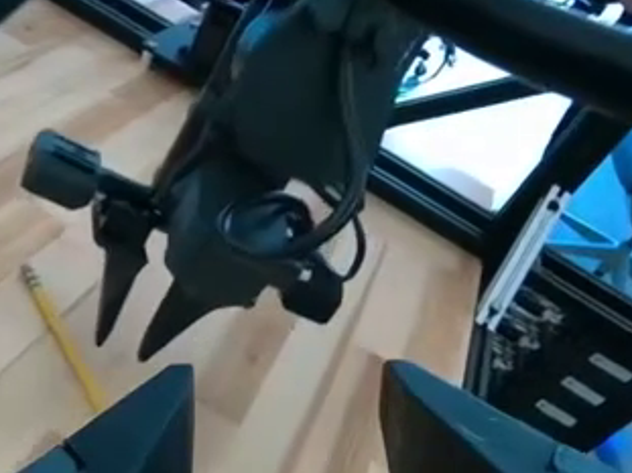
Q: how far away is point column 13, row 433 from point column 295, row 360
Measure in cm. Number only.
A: 20.8
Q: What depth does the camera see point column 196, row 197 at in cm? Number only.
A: 30.8
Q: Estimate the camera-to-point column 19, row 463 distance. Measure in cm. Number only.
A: 32.0
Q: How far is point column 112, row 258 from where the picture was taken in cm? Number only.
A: 34.2
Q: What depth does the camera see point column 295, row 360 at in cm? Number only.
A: 47.7
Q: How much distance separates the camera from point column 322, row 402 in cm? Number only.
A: 45.8
